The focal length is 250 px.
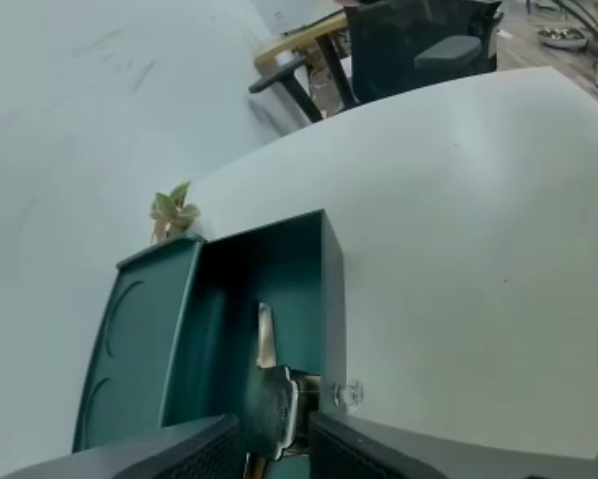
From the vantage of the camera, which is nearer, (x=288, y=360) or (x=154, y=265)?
(x=288, y=360)

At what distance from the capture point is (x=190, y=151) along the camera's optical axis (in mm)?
465

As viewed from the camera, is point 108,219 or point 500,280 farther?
point 108,219

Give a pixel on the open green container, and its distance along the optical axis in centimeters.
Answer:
(136, 347), 17.0 centimeters

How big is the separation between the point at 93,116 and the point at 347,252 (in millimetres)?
390

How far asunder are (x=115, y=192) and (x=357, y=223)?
0.311 meters

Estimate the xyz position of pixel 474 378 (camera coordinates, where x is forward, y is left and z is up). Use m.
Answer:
(0.122, -0.113, -0.080)

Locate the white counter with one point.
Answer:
(520, 249)

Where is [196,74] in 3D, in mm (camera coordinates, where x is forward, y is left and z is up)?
(569, 247, 437)

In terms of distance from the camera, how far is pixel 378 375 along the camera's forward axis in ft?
0.483

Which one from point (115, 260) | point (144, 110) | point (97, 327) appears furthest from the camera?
point (144, 110)

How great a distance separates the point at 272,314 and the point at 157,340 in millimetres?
97

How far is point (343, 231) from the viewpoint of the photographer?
230 millimetres

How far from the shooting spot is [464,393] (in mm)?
119

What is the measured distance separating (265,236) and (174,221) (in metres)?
0.150

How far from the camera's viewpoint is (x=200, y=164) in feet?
1.580

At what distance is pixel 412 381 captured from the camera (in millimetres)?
136

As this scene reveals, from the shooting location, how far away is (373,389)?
0.468 ft

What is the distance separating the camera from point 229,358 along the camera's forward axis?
0.637 feet
